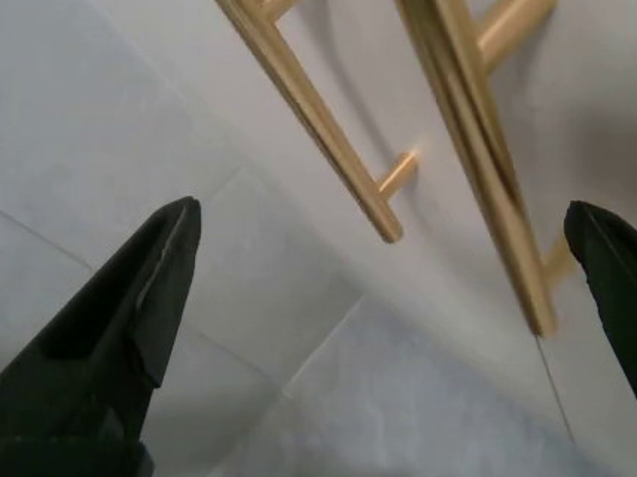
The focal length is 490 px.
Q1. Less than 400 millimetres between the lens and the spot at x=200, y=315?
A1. No.

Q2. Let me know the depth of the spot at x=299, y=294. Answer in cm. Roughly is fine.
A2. 81 centimetres.

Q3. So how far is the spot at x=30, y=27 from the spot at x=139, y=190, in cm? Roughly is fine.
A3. 20 centimetres.

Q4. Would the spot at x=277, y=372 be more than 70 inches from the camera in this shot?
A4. No.

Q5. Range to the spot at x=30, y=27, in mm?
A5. 476 millimetres.

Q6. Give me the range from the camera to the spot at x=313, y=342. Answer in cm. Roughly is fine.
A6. 88 centimetres.

